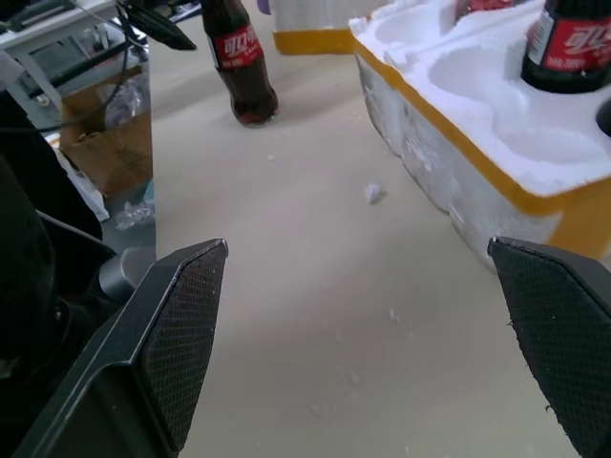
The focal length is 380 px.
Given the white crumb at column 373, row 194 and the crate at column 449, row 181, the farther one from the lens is the white crumb.
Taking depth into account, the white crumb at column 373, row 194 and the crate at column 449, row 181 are 3.3 inches apart.
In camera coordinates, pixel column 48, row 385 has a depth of 11.8 inches.
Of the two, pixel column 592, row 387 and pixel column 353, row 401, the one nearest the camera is pixel column 592, row 387.
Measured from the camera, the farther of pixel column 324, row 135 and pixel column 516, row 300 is pixel column 324, row 135.
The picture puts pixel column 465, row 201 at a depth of 9.9 inches.
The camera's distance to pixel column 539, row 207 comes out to 7.2 inches.
